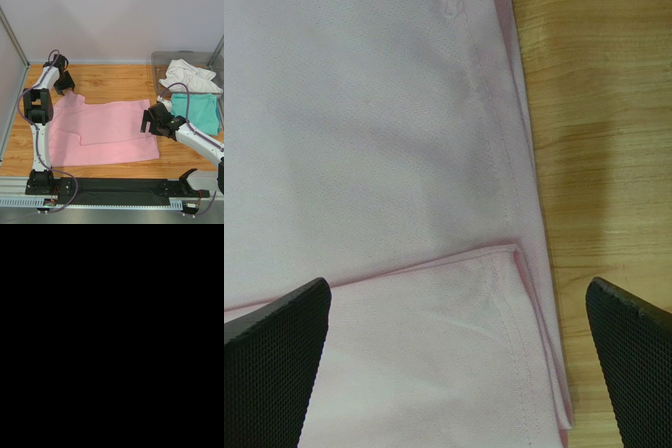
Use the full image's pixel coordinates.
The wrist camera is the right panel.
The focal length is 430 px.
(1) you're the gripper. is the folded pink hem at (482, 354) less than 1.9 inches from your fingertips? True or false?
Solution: false
